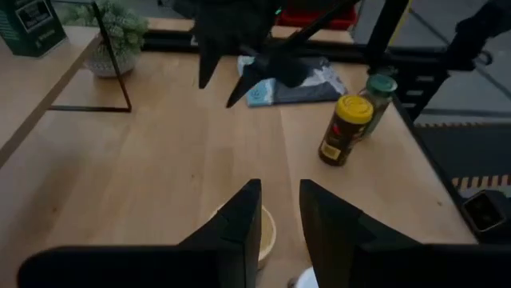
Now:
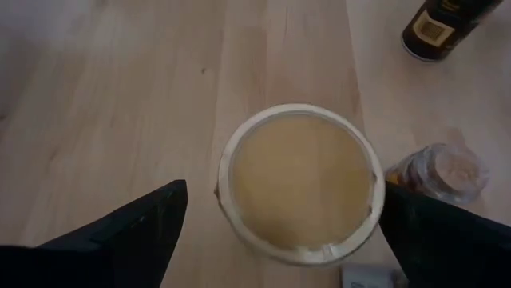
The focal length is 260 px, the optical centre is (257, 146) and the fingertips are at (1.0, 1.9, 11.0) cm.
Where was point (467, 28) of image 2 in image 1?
[347, 150]
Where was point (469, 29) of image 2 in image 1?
[348, 150]
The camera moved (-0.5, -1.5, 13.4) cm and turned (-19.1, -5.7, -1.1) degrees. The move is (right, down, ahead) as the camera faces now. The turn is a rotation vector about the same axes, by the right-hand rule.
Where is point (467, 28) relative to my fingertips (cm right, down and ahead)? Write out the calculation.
In image 1: (347, 150)
Lens distortion: small
With the camera's turn undone = (347, 150) rotated by (19.1, 5.7, 1.1) degrees = (384, 61)
Parallax in x = 384 − 467 = -83 px
Pixels from centre = 384 − 257 = 127 px
Depth = (focal length × move right − pixels from centre × move ahead) ÷ parallax = (260 × (-0.5) − 127 × 13.4) ÷ (-83) = (-130 − 1701.8) ÷ (-83) = -1831.8 ÷ (-83) = 22.1 cm
Right of the camera ≈ 18.1 cm
Down from the camera ≈ -10.2 cm
Offset = (right, down, depth) − fingertips = (18.1, -10.2, 22.1) − (1.0, 1.9, 11.0) = (17.1, -12.1, 11.1) cm
Between the fingers? no
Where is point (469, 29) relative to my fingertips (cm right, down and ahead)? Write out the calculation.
In image 1: (348, 150)
Lens distortion: small
With the camera's turn undone = (348, 150) rotated by (19.1, 5.7, 1.1) degrees = (385, 61)
Parallax in x = 385 − 469 = -84 px
Pixels from centre = 385 − 257 = 128 px
Depth = (focal length × move right − pixels from centre × move ahead) ÷ parallax = (260 × (-0.5) − 128 × 13.4) ÷ (-84) = (-130 − 1715.2) ÷ (-84) = -1845.2 ÷ (-84) = 22.0 cm
Right of the camera ≈ 18.2 cm
Down from the camera ≈ -10.1 cm
Offset = (right, down, depth) − fingertips = (18.2, -10.1, 22.0) − (1.0, 1.9, 11.0) = (17.2, -12.0, 11.0) cm
Between the fingers? no
